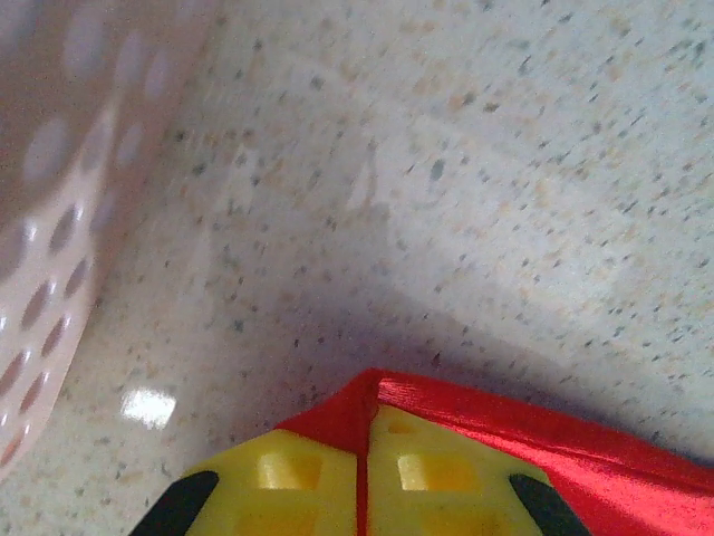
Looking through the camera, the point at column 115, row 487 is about thirteen centimetres away.
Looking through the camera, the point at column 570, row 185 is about twelve centimetres away.
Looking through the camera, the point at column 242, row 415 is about thirteen centimetres away.
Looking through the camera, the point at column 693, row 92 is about twelve centimetres away.
